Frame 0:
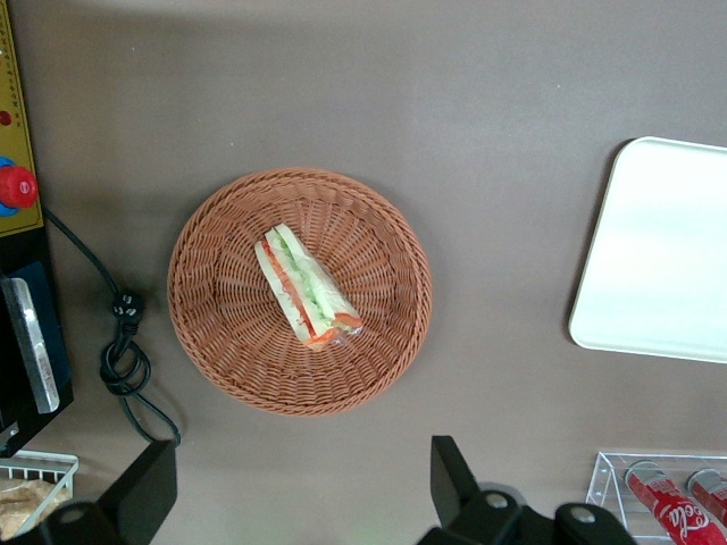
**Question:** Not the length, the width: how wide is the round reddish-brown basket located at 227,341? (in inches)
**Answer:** 11.4

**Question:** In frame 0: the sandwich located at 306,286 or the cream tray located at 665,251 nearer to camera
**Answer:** sandwich

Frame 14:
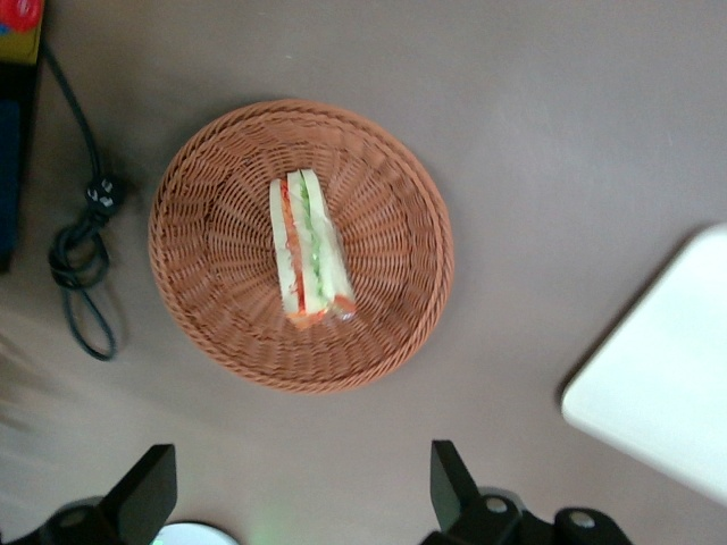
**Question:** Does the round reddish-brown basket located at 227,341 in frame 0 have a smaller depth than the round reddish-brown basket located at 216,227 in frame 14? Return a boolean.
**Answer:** False

